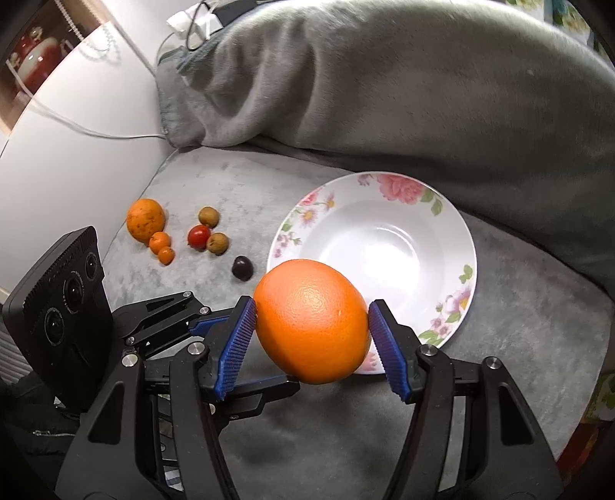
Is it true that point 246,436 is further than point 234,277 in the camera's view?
No

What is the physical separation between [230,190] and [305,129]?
0.481ft

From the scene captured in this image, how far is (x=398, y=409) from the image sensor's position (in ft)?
0.49

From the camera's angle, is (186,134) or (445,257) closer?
(445,257)

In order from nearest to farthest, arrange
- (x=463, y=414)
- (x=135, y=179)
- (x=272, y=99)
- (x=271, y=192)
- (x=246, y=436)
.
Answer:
(x=463, y=414) < (x=246, y=436) < (x=272, y=99) < (x=271, y=192) < (x=135, y=179)

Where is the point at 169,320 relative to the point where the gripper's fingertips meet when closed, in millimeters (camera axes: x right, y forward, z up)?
(-100, 10, -18)

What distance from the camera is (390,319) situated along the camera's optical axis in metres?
0.10

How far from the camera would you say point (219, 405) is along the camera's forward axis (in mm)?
92

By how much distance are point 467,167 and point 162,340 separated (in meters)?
0.28

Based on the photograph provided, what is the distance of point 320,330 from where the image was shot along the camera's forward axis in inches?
4.04

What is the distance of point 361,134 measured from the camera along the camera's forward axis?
0.661 ft

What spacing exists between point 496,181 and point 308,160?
22.8 cm

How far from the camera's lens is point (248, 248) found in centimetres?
26.9

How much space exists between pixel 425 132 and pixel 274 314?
17.0 cm

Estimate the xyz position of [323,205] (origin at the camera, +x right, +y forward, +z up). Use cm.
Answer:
(1.4, 23.3, 3.7)

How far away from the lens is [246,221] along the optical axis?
0.29 metres

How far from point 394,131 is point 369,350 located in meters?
0.18

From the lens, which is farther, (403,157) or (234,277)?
(234,277)

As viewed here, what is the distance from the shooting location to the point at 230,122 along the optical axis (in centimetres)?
31.3

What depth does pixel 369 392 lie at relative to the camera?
0.16 metres

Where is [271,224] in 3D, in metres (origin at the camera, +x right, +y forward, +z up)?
(-0.045, 0.273, 0.021)

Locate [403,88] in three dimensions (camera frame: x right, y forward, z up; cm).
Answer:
(6.8, 13.7, 11.3)

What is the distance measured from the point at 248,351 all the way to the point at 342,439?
125 millimetres

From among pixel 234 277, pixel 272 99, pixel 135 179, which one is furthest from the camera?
pixel 135 179

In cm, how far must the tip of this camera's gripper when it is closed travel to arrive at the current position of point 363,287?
8.9

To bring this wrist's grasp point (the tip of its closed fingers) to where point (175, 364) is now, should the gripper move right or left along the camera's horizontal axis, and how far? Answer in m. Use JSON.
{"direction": "left", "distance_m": 0.047}

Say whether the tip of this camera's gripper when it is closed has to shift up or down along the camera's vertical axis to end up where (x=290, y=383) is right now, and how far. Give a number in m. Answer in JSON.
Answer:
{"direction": "down", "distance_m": 0.036}
